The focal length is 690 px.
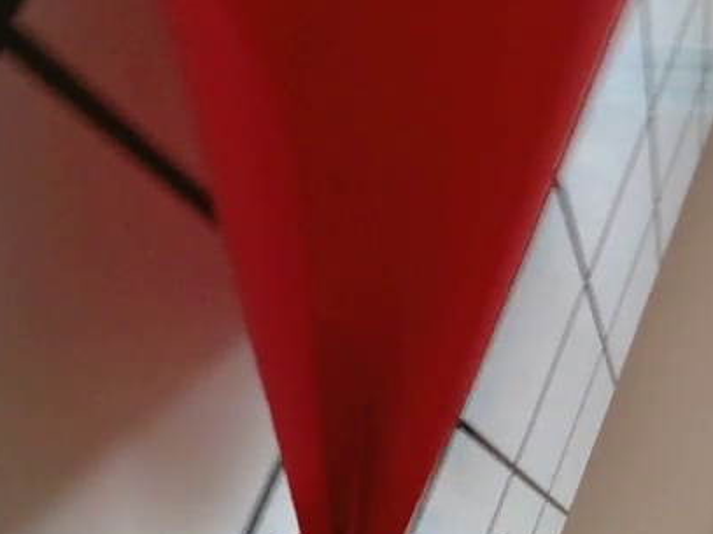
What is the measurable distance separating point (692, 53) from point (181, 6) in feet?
1.34

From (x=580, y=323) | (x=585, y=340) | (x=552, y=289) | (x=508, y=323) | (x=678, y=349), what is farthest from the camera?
(x=678, y=349)

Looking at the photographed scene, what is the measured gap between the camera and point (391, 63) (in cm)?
10.2

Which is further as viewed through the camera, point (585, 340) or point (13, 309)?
point (585, 340)

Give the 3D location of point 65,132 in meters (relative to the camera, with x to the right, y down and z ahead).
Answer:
(-0.038, -0.018, 0.090)

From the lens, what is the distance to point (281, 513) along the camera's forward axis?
0.16 meters

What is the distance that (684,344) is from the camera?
1.853 feet

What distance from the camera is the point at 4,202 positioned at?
0.276 feet

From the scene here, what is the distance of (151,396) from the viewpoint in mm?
113

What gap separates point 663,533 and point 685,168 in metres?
0.27

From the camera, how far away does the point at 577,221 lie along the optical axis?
1.004 feet

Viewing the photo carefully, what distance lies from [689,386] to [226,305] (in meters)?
0.52

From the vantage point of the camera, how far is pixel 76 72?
0.09m

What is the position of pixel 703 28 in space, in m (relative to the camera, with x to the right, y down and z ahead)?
(0.208, -0.143, 0.433)

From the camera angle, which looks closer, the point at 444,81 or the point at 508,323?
the point at 444,81

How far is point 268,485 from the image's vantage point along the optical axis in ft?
0.49

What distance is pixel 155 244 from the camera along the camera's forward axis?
10.7cm

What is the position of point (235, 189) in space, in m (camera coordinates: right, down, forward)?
(-0.019, -0.012, 0.107)

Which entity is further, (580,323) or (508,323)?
(580,323)

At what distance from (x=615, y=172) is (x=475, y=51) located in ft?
0.87

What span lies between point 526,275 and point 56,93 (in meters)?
0.21

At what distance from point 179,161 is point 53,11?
0.094 feet

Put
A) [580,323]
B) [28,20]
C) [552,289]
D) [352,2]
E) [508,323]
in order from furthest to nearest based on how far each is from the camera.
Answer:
[580,323], [552,289], [508,323], [352,2], [28,20]
